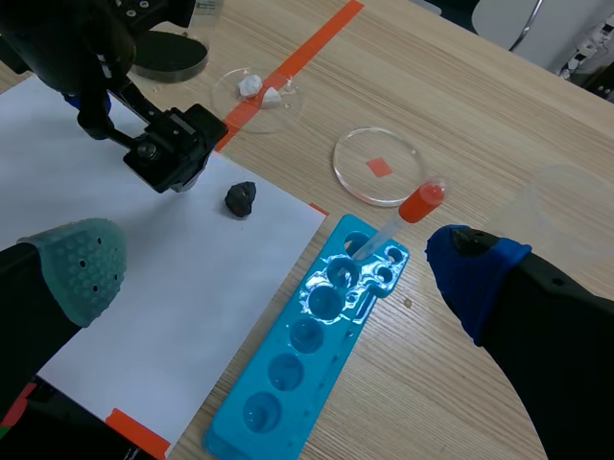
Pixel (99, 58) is 133 mm above the table.
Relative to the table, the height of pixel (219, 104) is 0 mm.
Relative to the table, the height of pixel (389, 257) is 67 mm.
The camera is 278 mm above the table.
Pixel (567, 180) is 85 mm above the table.
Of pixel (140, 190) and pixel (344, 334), pixel (140, 190) is lower.
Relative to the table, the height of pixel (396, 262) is 71 mm.
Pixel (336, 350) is 70 mm above the table.
